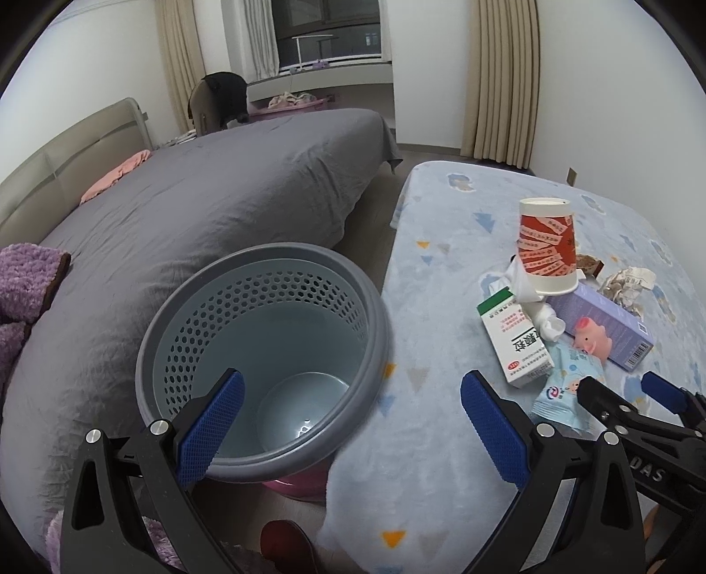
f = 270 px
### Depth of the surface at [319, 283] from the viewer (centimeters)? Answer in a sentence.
Measured from the camera, the surface at [319, 283] is 32.8 cm away.

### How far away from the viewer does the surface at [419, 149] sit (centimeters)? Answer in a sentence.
From where the picture was taken, the surface at [419, 149] is about 188.4 cm away.

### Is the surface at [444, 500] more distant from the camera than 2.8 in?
yes

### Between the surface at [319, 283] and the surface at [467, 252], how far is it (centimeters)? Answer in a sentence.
A straight line from the surface at [467, 252] to the surface at [319, 283] would be 18.5 cm long.

